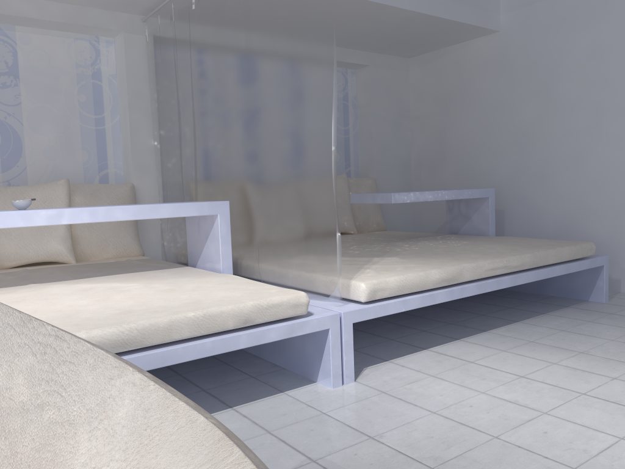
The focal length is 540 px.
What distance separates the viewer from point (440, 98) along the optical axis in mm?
4889

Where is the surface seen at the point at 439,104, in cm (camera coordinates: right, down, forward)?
(115, -118, 491)

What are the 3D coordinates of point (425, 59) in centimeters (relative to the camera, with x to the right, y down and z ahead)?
(104, -162, 500)

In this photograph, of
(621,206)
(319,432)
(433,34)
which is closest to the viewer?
(319,432)

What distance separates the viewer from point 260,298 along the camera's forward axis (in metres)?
2.00

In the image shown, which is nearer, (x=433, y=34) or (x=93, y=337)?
(x=93, y=337)

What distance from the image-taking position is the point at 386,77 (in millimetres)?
4996

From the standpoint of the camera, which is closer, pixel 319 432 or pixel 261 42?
pixel 319 432

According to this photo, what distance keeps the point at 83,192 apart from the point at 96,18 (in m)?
1.13

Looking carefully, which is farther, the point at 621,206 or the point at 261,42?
the point at 621,206

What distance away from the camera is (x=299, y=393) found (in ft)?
6.93

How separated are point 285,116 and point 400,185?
9.71 feet

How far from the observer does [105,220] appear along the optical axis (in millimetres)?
2384

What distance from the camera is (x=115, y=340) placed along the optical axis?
164 cm

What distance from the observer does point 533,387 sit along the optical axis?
2086mm

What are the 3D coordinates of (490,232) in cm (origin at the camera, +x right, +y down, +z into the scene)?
(132, -1, 403)

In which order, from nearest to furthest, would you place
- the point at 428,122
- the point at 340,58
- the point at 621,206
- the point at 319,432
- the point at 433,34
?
the point at 319,432, the point at 621,206, the point at 433,34, the point at 340,58, the point at 428,122

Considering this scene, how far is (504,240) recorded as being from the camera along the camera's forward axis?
3567mm

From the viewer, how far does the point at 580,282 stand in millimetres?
3560

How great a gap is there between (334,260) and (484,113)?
9.46 ft

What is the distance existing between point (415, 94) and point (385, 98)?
33cm

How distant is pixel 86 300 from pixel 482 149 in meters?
3.56

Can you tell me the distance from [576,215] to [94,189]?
11.1 ft
